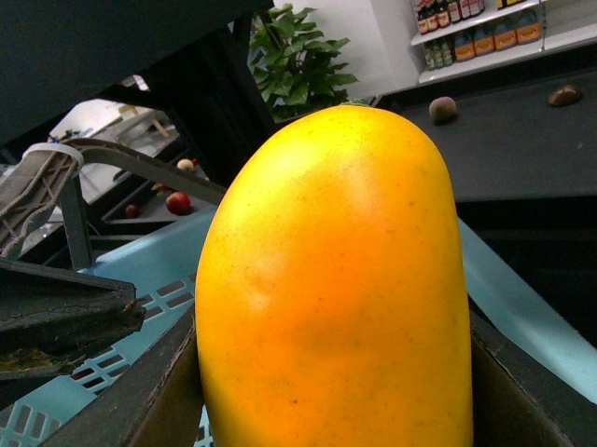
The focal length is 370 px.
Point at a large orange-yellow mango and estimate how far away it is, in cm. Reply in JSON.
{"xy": [335, 289], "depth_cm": 6.4}
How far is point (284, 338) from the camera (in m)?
0.065
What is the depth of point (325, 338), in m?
0.063
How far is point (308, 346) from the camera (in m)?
0.064
